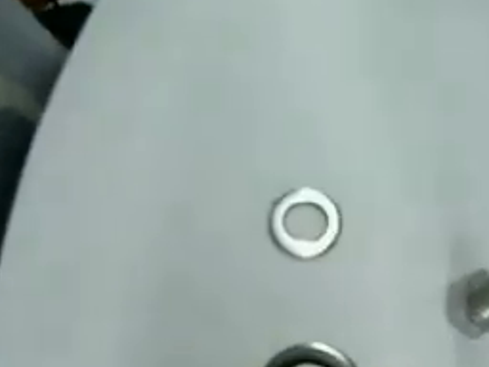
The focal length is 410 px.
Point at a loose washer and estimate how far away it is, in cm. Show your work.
Position in the image: (306, 224)
Opposite edges: (305, 188), (305, 259)
Apparent size = 259 - 188 = 71 px
True size ≈ 3.6 cm
Depth = focal length × true size / apparent size = 410 × 3.6 / 71 = 20.8 cm
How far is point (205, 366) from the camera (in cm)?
16.5
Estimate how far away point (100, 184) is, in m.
0.20
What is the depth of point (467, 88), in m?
0.24
